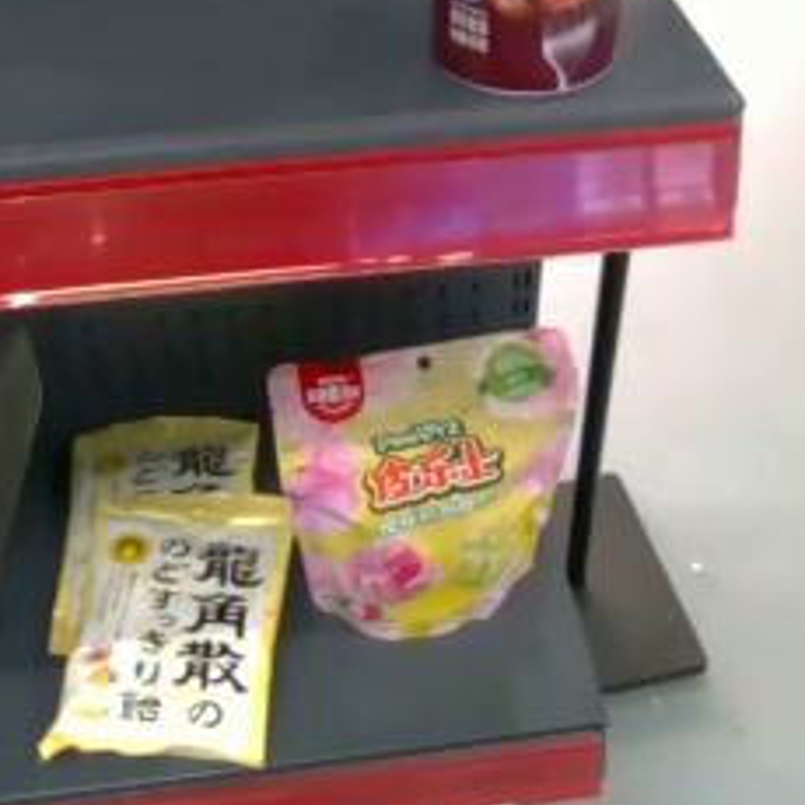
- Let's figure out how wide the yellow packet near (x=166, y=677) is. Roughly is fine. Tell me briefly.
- Looks like 119mm.
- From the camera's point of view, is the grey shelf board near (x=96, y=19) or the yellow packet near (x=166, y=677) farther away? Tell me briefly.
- The yellow packet.
